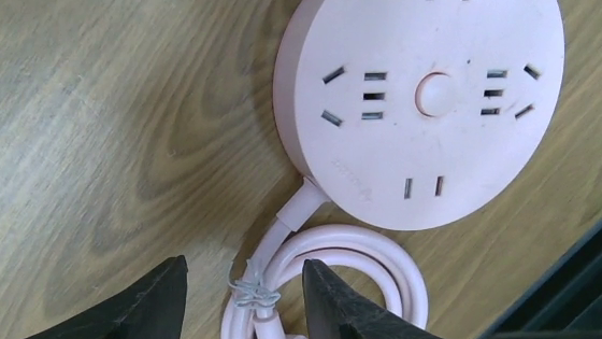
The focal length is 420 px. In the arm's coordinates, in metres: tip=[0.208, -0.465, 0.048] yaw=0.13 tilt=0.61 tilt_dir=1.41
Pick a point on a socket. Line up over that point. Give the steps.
Socket: at (414, 100)
Going straight down, the gripper lands at: (233, 236)
Error right in the image: about 0.059 m
Error up in the image: about 0.056 m
Image right, in the arm's axes = (cos(yaw), sin(yaw)) = (cos(0.13), sin(0.13)) = (0.992, 0.130)
Image up, in the arm's axes = (-sin(yaw), cos(yaw)) = (-0.130, 0.992)
Move = error right * image right + error up * image up = 0.059 * (0.992, 0.130) + 0.056 * (-0.130, 0.992) = (0.051, 0.063) m
Target = tip + move = (0.208, -0.465) + (0.051, 0.063) = (0.259, -0.402) m
Distance to move = sqrt(0.051^2 + 0.063^2) = 0.081 m
Lined up before moving (within 0.02 m)? 0.081 >= 0.02, so no
